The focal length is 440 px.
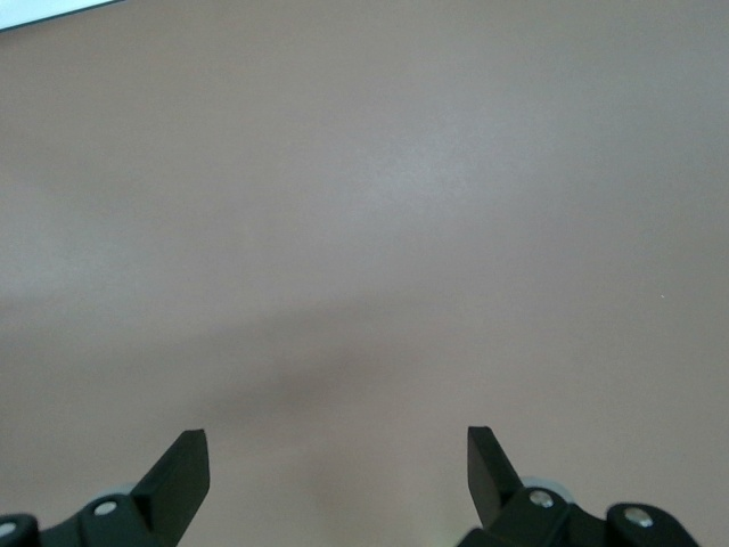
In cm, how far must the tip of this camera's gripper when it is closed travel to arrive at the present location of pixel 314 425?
52.9

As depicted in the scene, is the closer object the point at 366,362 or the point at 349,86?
the point at 349,86

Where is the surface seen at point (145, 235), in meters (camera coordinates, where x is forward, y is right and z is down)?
(0.634, -0.321, -0.058)

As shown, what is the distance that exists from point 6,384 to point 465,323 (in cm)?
69.6

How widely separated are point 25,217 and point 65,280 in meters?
0.107

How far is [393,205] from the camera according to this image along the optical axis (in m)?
0.623

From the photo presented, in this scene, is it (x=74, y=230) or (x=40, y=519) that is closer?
(x=74, y=230)

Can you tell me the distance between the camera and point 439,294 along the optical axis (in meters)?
0.636

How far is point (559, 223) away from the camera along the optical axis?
0.620 metres

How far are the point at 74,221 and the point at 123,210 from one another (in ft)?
0.247

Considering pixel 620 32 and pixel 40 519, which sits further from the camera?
pixel 40 519

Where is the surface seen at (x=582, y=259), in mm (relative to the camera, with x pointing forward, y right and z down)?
(625, 307, -23)

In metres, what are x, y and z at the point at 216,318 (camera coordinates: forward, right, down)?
(0.645, -0.221, 0.063)

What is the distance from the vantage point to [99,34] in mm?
605

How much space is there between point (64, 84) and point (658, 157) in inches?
32.98

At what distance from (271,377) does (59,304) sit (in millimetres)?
332

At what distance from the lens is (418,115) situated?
1.996 ft

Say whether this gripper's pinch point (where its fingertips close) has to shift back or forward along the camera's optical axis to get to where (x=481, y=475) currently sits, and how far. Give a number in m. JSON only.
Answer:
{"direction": "back", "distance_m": 0.032}

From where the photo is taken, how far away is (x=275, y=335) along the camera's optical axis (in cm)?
64.7

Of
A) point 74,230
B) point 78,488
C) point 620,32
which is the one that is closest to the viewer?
point 620,32

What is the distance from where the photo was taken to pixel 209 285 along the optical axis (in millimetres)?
641

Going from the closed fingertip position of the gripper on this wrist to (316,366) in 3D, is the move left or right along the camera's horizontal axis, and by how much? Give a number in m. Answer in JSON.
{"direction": "left", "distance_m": 0.065}

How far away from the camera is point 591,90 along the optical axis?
0.599m

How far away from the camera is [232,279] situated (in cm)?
63.9

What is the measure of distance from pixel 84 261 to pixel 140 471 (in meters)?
0.329

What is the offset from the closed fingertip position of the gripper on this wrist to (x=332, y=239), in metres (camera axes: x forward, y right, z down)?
(0.467, -0.040, -0.110)

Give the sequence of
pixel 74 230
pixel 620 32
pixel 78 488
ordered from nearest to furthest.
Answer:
pixel 620 32, pixel 74 230, pixel 78 488
